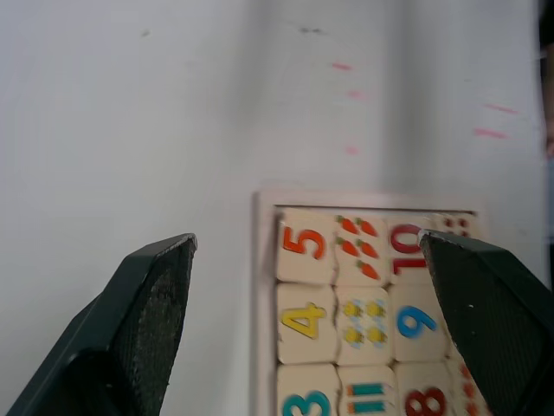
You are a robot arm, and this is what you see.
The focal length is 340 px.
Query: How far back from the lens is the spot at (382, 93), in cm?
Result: 20.1 cm.
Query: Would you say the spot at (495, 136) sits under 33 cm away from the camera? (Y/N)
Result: Y
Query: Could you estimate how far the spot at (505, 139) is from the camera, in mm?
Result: Roughly 207 mm from the viewpoint.
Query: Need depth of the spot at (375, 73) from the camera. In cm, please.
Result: Estimated at 20.4 cm.
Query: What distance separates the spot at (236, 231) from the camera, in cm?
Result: Depth: 16.8 cm.
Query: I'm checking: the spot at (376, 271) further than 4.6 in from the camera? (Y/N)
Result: Y
